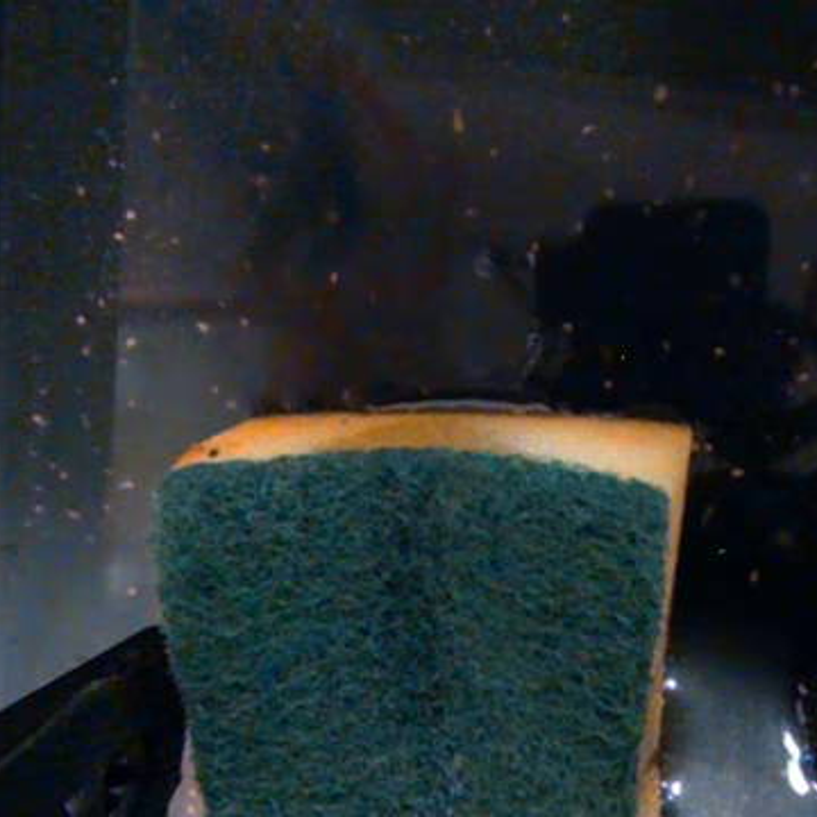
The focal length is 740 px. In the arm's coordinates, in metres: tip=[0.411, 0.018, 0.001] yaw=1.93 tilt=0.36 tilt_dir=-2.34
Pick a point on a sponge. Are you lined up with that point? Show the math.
Sponge: at (411, 625)
Going straight down, the gripper lands at: (487, 670)
Error right in the picture ≈ -0.005 m
Error up in the picture ≈ 0.012 m
Picture right, in the arm's axes = (cos(yaw), sin(yaw)) = (cos(1.93), sin(1.93)) = (-0.352, 0.936)
Picture up, in the arm's axes = (-sin(yaw), cos(yaw)) = (-0.936, -0.352)
Move = error right × picture right + error up × picture up = -0.005 × (-0.352, 0.936) + 0.012 × (-0.936, -0.352) = (-0.009, -0.009) m
New position = tip + move = (0.411, 0.018) + (-0.009, -0.009) = (0.402, 0.009) m
Distance to move = √((-0.009)² + (-0.009)²) = 0.013 m
Lined up (within 0.02 m)? 0.013 < 0.02, so yes
